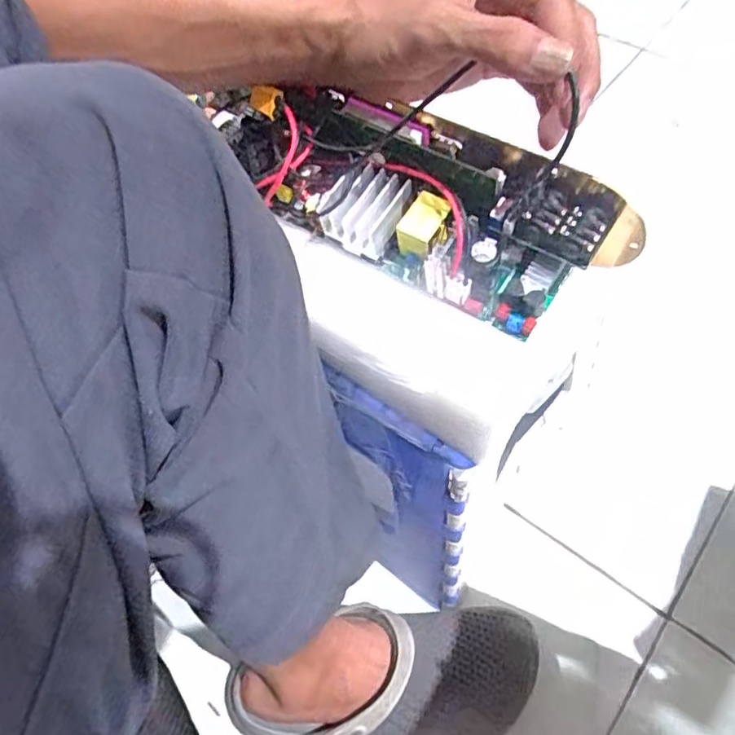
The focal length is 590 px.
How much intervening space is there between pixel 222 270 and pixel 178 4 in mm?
199

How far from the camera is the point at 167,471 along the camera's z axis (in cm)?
21.2

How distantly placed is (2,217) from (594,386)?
2.120 ft

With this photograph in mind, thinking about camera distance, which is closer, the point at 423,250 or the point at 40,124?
the point at 40,124

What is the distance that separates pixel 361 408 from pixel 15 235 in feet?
0.797

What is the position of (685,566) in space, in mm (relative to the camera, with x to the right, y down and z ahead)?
(301, 188, 561)

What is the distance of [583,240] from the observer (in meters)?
0.294

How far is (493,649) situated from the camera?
0.493 metres

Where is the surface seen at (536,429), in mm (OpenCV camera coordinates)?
(160, 59, 561)

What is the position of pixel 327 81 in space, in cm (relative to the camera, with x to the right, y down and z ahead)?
(-2.1, -15.4, 31.9)

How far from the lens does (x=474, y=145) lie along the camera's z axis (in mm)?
318

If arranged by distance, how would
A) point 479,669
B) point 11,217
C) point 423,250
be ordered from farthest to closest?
point 479,669 → point 423,250 → point 11,217

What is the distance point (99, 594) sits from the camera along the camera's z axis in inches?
8.42

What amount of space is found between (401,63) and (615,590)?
1.621 feet

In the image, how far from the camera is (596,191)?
296 mm

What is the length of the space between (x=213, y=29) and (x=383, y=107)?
0.319 ft

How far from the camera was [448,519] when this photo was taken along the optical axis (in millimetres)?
418

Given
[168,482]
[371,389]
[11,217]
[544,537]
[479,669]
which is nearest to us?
[11,217]

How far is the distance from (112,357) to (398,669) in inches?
14.57

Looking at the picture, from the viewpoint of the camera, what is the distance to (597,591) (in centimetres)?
55.2

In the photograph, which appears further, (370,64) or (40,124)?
(370,64)

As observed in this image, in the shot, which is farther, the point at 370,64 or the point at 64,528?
the point at 370,64

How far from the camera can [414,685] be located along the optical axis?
0.470m
